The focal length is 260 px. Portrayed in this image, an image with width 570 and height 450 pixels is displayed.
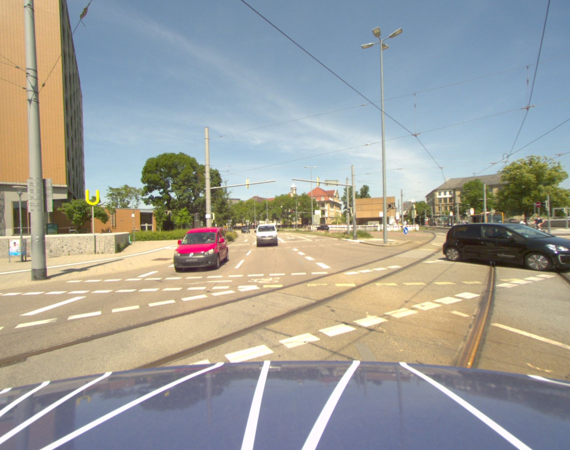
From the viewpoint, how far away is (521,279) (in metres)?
7.51

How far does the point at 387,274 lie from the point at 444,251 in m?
3.91

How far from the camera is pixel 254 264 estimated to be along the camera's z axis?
12.8 m

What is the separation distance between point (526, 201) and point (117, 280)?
106815mm

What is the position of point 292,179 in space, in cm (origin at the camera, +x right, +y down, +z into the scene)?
(56, -424, 2495)

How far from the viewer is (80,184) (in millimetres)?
55477

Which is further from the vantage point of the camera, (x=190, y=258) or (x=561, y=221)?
(x=561, y=221)

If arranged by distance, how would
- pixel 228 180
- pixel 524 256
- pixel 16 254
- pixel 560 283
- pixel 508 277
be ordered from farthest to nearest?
1. pixel 228 180
2. pixel 16 254
3. pixel 524 256
4. pixel 508 277
5. pixel 560 283

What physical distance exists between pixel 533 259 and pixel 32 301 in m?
14.4

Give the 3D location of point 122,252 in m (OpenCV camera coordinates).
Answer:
(-12.53, 2.09, 19.31)

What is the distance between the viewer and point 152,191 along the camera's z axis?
6220 cm

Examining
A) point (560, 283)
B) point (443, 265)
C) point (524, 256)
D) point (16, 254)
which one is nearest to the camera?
point (560, 283)

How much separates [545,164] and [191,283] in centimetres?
10776

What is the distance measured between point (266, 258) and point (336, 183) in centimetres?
1334

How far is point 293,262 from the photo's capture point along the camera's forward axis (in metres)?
12.1

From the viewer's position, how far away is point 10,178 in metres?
29.9

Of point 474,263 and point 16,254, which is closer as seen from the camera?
point 474,263

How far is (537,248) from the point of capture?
27.9 ft

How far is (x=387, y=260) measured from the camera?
1154 centimetres

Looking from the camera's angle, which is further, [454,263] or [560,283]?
[454,263]

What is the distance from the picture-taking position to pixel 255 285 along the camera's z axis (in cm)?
788

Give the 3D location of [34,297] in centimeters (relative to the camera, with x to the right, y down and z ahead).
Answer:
(-724, 210, 709)

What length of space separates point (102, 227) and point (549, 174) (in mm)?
113778
